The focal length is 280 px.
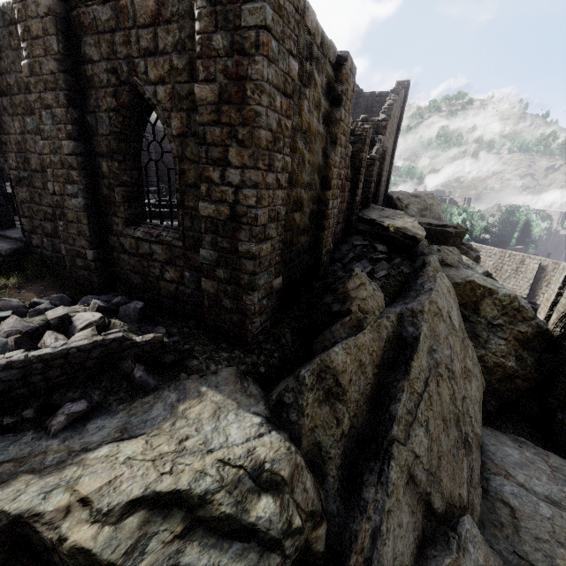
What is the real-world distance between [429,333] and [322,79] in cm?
788

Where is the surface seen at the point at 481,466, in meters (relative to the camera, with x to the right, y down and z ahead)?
(7.21, 6.66, 10.27)

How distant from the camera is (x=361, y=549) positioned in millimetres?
4426

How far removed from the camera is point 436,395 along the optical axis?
792 cm

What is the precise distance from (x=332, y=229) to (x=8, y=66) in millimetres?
10223

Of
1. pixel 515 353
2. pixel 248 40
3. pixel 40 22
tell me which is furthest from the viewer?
pixel 515 353

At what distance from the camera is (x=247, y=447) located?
4.31 meters

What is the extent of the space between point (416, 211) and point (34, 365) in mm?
25004

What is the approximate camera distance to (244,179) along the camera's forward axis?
16.9 ft

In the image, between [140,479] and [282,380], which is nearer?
[140,479]

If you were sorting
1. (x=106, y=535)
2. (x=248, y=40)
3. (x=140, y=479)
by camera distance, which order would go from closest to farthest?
(x=106, y=535), (x=140, y=479), (x=248, y=40)

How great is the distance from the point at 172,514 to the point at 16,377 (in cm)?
307

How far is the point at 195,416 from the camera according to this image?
4695mm

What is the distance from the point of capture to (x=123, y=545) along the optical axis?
3.21 m

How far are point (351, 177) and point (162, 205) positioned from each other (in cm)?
1016

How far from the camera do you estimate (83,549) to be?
3.10 metres

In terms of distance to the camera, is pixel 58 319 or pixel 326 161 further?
pixel 326 161

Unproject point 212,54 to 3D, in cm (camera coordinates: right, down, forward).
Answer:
(-117, -380, 470)

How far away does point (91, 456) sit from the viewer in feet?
12.8

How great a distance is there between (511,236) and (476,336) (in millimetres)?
53997

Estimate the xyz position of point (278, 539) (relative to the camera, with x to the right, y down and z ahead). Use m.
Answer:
(-0.06, 3.31, 3.65)

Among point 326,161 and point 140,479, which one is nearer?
point 140,479

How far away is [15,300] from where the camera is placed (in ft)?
21.2
